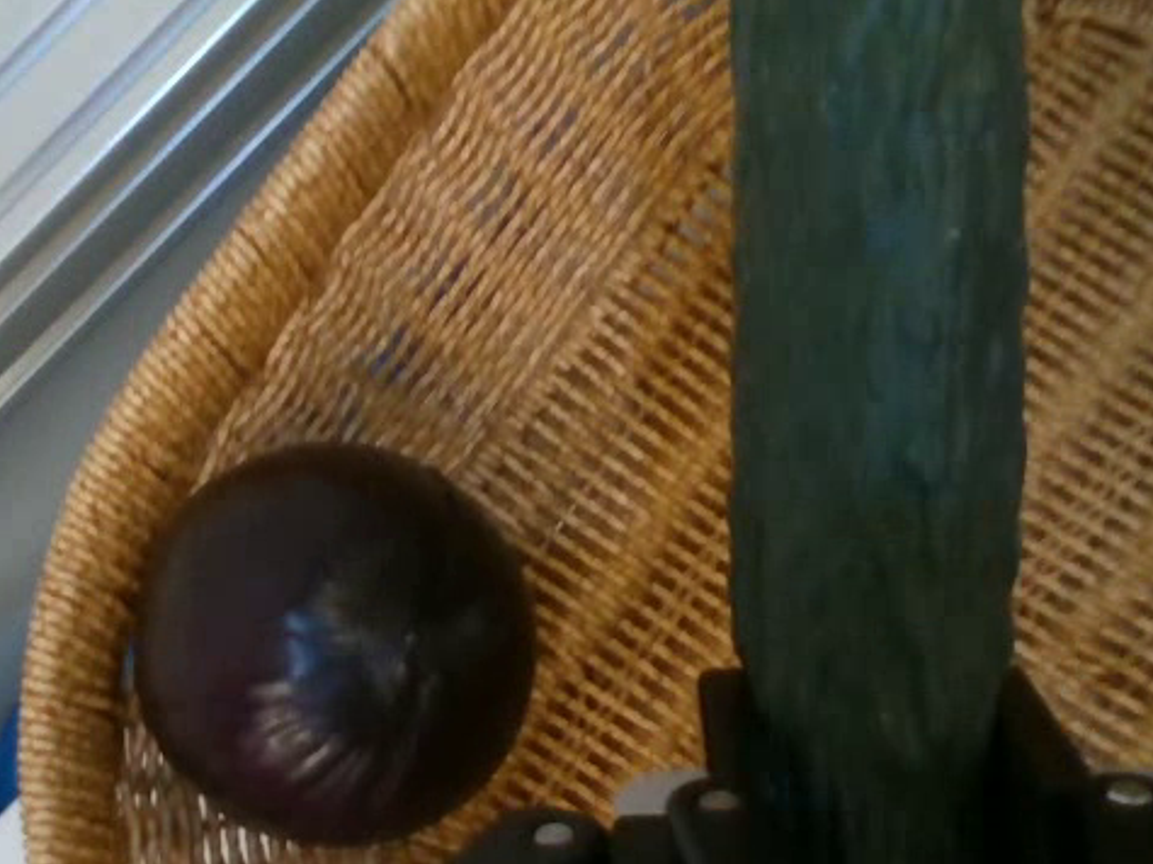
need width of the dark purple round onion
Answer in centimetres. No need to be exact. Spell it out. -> eight centimetres
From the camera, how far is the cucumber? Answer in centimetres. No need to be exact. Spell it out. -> fifteen centimetres
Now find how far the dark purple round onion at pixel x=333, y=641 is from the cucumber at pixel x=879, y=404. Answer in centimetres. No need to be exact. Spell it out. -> fourteen centimetres
